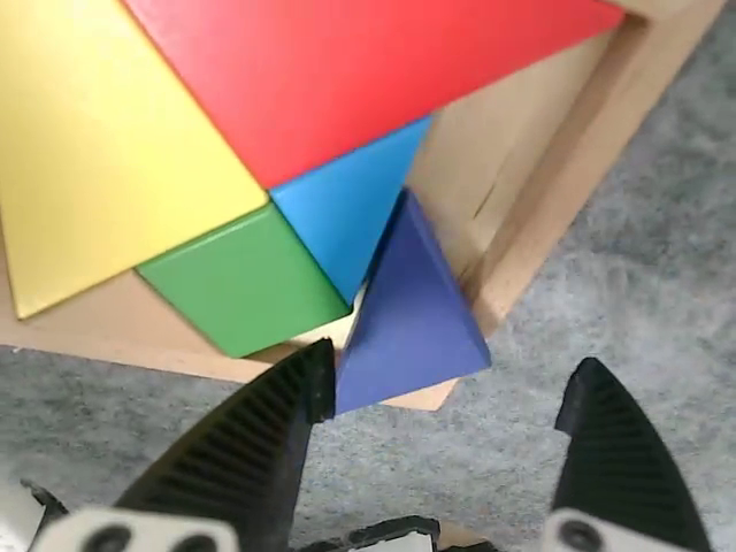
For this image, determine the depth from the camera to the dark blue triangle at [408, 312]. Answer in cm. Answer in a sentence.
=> Seen from the camera, the dark blue triangle at [408, 312] lies at a depth of 11.7 cm.
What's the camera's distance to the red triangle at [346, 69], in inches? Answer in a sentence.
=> The range from the camera to the red triangle at [346, 69] is 3.4 in.
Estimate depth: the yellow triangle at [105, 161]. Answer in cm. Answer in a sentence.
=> From the viewpoint of this photo, the yellow triangle at [105, 161] is 9.5 cm away.
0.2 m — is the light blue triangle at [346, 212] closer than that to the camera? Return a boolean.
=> True
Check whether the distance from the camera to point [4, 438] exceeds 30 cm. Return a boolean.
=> False
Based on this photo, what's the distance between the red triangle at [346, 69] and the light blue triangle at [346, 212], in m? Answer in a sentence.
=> Between the red triangle at [346, 69] and the light blue triangle at [346, 212], the distance is 0.028 m.
